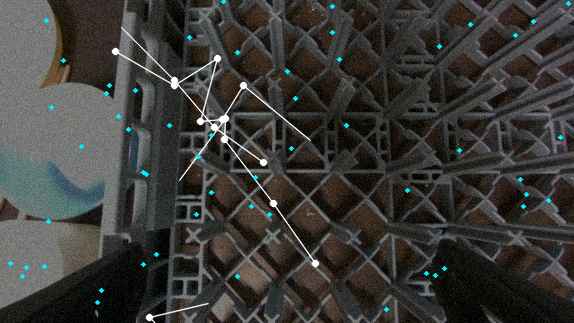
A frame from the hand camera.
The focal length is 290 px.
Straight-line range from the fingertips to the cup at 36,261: 22 cm.
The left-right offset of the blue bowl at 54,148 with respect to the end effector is 23 cm left.
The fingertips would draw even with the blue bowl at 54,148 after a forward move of 19 cm.
